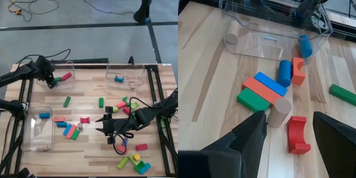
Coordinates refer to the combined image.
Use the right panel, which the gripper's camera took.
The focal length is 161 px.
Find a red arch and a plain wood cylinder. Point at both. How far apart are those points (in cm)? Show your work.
Red arch: at (298, 133), depth ≈ 30.0 cm
Plain wood cylinder: at (280, 112), depth ≈ 26.2 cm
Gap in the image plane ≈ 5.8 cm
Depth gap = 30.0 - 26.2 = 3.8 cm
Distance = sqrt(gap in the image plane^2 + depth gap^2) = sqrt(5.8^2 + 3.8^2) = 6.9 cm
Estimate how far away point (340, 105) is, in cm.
37.8
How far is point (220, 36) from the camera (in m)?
0.419
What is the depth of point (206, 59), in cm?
36.3
